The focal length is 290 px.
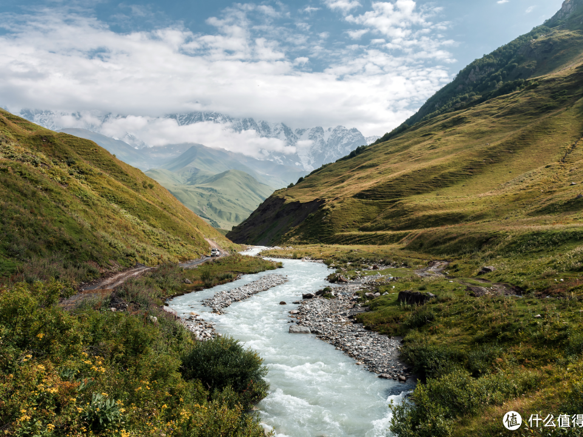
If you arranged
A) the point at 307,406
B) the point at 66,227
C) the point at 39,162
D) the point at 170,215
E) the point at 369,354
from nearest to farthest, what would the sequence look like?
the point at 307,406
the point at 369,354
the point at 66,227
the point at 39,162
the point at 170,215

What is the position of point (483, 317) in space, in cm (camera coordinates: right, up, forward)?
(1158, -601, 1792)

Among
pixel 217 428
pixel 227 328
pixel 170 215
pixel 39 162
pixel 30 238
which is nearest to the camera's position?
pixel 217 428

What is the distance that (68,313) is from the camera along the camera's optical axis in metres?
12.4

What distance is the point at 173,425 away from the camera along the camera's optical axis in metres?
8.01

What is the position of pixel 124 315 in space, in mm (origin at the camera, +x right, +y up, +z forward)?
(-9091, -5295, 15009)

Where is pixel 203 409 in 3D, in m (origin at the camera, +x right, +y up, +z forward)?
(-2.87, -6.22, 9.14)

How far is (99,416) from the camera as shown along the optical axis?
22.4 ft

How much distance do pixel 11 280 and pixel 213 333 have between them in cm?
1569

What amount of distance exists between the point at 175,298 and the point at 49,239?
14240 millimetres

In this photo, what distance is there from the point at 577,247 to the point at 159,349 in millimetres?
35049

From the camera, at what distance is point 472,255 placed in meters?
42.8

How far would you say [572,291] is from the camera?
728 inches

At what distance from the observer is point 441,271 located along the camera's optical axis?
133ft

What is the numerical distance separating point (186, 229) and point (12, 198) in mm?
36736

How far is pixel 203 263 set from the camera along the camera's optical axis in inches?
2001

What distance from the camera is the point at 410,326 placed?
20763 millimetres

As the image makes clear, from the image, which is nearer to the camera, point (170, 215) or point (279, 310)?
point (279, 310)

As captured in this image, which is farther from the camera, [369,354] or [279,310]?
[279,310]

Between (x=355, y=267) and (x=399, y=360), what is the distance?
34527mm

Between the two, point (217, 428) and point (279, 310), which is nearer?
point (217, 428)

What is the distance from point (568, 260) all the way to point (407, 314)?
14.2m

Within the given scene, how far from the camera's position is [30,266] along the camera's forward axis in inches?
905
